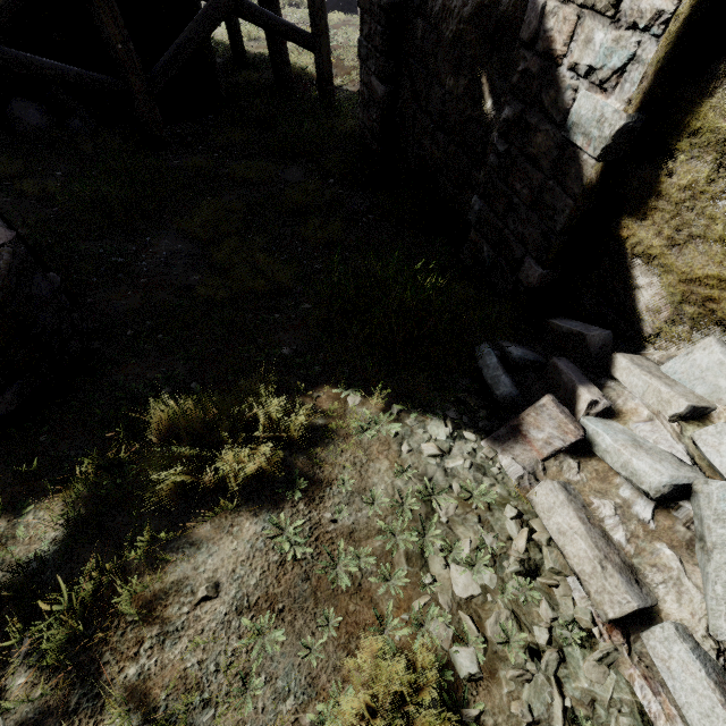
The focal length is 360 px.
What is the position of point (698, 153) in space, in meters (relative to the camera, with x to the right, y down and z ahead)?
(2.14, -1.34, 2.32)

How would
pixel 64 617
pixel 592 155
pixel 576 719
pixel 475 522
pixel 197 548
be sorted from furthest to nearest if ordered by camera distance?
pixel 592 155 → pixel 475 522 → pixel 197 548 → pixel 64 617 → pixel 576 719

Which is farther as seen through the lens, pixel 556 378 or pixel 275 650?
pixel 556 378

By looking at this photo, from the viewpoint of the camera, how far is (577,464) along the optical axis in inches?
94.3

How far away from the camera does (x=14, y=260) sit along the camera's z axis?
8.70 feet

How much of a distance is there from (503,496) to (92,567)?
96.5 inches

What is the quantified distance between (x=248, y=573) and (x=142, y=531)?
72 cm

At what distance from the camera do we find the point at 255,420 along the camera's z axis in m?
2.75

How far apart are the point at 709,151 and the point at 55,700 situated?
456 cm

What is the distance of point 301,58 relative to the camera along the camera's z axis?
42.1 ft

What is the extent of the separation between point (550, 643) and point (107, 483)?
276 cm

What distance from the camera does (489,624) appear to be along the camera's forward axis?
6.15 feet

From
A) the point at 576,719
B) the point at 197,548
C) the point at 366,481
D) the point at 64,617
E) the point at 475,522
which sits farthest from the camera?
the point at 366,481

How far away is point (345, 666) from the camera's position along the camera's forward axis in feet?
5.67

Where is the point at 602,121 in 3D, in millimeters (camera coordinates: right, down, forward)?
(1670, -1678, 2527)

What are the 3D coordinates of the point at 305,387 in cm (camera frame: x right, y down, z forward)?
(-50, 21, 317)

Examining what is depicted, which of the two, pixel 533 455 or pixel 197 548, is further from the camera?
pixel 533 455

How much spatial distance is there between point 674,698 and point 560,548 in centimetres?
69

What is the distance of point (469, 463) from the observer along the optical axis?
2.59 metres

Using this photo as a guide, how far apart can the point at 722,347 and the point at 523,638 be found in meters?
2.22

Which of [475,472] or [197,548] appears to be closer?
[197,548]

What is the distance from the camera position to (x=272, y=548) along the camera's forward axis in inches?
84.4

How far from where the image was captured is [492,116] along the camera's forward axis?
4.01m
